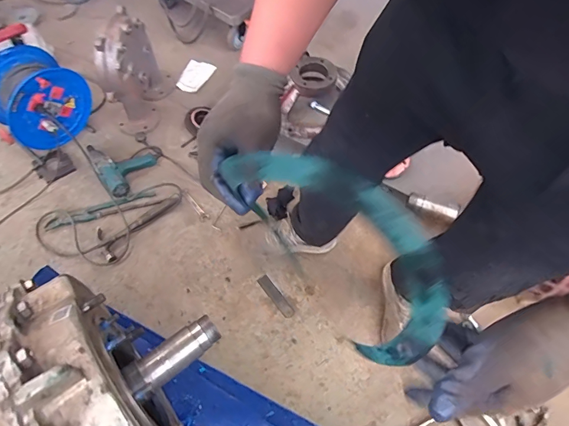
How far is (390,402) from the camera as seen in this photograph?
1.058m

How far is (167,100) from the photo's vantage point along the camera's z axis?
1.544 m

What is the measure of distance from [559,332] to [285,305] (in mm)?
917

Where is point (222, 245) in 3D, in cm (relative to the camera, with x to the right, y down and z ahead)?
(-20.7, 10.8, 126.2)

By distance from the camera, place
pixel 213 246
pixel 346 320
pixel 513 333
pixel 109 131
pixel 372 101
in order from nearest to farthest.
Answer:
pixel 513 333 < pixel 372 101 < pixel 346 320 < pixel 213 246 < pixel 109 131

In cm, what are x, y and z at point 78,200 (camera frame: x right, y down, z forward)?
(-72.5, -4.2, 130.5)

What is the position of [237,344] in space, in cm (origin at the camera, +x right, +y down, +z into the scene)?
(-13.8, 37.9, 110.5)

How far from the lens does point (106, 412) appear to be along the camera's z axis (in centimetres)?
46.0

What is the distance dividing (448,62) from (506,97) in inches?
3.55

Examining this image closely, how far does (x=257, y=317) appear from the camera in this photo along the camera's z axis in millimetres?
1158

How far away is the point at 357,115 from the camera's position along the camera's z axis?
667 mm

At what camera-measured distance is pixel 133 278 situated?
3.883 ft

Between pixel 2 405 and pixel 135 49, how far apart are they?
1.220 m

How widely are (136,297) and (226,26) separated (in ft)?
3.935

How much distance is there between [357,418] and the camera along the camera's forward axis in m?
1.034

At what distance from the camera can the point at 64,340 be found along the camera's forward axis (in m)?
0.500

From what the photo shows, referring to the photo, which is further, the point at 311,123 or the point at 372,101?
the point at 311,123

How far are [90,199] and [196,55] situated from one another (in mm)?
789

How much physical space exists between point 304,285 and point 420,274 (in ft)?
1.120

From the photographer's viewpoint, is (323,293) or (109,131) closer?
(323,293)

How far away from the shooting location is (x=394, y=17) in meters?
0.583

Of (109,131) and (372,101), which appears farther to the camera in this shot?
(109,131)

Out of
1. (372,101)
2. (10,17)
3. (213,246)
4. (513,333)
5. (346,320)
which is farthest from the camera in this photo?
(10,17)
